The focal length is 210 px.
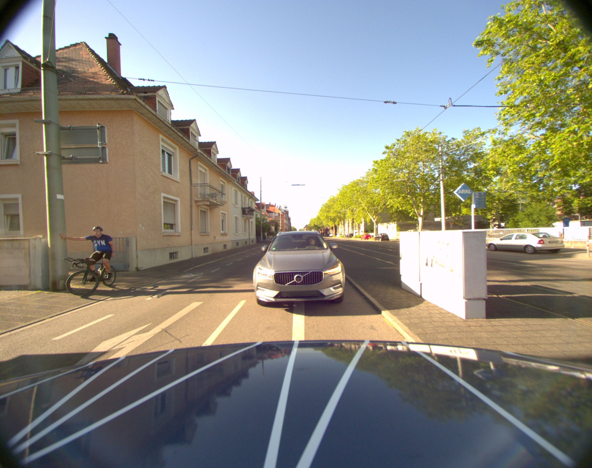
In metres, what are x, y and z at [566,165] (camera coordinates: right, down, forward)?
(17.20, -4.51, 13.26)

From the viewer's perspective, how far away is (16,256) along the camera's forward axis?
579cm

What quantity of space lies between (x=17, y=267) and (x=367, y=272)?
10.8m

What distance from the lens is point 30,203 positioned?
9.23 m

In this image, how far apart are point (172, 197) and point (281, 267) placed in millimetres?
10783

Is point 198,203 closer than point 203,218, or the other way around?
point 198,203

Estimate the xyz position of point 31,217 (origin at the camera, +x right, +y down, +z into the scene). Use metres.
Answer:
(-11.84, -0.82, 9.26)

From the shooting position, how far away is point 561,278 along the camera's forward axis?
20.7 ft

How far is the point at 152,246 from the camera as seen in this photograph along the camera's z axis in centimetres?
1034

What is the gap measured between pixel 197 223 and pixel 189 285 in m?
8.64

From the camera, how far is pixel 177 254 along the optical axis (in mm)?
12316

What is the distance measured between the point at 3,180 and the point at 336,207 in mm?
70809

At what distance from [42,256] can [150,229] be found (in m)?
4.41

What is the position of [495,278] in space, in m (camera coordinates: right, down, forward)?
(6.24, 1.32, 6.55)

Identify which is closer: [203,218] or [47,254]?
[47,254]

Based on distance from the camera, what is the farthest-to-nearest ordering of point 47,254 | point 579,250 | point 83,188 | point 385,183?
point 385,183 → point 579,250 → point 83,188 → point 47,254

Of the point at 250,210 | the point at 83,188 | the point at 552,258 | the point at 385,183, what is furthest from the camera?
the point at 385,183

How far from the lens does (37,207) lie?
924cm

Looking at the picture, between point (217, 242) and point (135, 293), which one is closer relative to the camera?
point (135, 293)

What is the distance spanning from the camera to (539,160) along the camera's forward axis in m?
12.4

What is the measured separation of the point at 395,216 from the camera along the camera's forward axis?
68169 millimetres

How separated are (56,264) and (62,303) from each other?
1245mm

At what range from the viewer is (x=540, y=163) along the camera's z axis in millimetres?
13635
